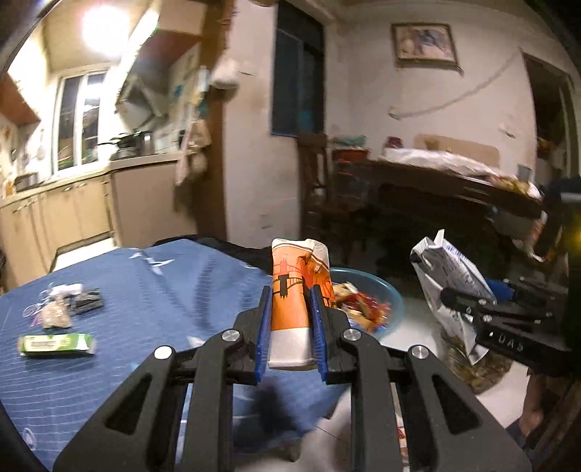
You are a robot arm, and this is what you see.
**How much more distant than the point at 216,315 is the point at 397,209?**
50.3 cm

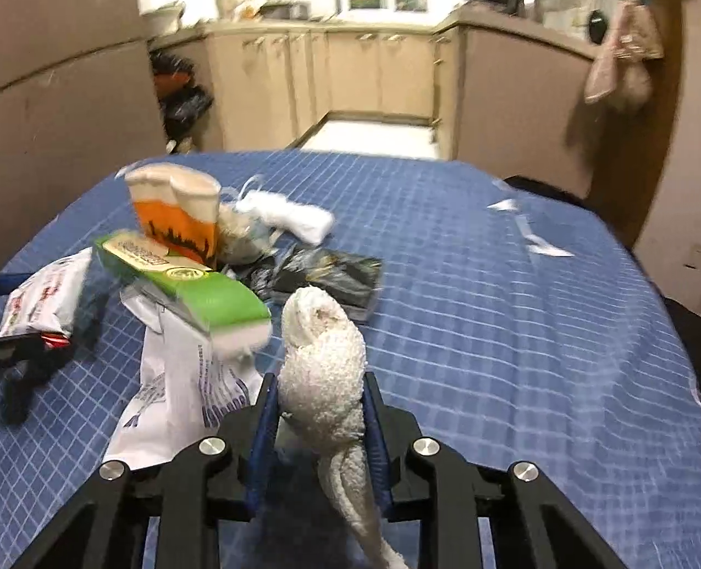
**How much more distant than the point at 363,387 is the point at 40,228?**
32.2 cm

